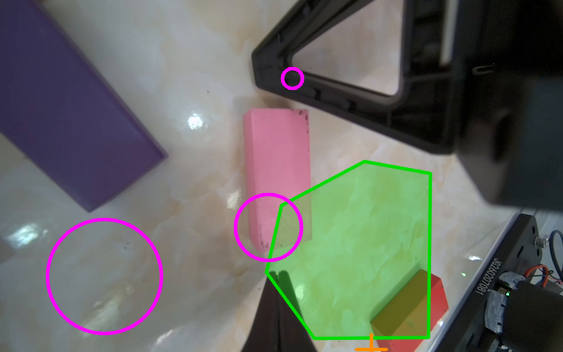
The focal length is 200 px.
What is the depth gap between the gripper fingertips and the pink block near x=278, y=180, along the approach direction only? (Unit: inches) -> 0.7
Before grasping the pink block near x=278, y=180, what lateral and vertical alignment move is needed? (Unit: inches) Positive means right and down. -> [0.0, -1.7]
